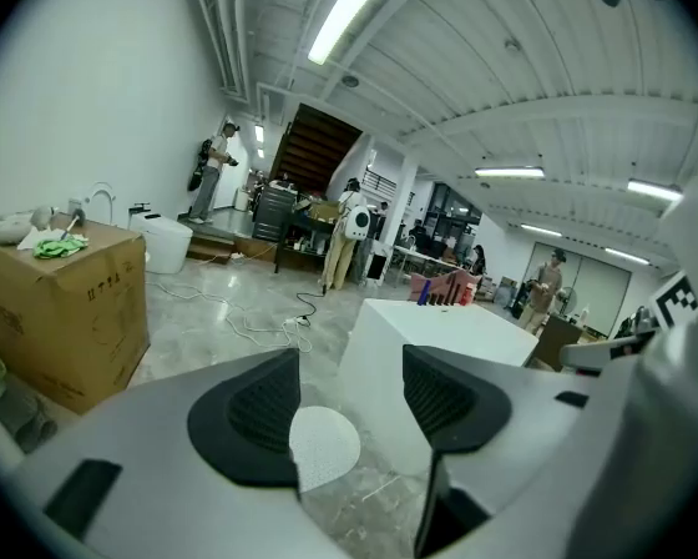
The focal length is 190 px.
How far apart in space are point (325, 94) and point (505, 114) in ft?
7.62

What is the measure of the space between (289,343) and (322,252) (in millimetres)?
1682

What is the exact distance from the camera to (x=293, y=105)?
228.8 centimetres

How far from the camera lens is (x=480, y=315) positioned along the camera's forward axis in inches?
55.13

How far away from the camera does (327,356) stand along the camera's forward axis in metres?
1.32

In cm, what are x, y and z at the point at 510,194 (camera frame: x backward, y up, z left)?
(-317.0, 184.8, -366.7)

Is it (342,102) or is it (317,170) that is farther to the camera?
(317,170)

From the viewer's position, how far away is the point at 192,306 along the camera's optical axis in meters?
1.24

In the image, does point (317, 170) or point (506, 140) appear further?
point (317, 170)

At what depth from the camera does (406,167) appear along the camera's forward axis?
3149mm

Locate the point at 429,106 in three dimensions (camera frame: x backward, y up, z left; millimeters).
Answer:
(-1802, 2316, -1091)

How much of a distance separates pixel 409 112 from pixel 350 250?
7.546 feet

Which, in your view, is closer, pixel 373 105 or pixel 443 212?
pixel 373 105

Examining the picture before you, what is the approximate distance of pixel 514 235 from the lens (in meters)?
4.60

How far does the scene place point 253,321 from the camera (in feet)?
4.59

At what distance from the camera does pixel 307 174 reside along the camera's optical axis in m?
3.91

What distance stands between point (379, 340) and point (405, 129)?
3441 millimetres

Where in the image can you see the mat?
(323,446)
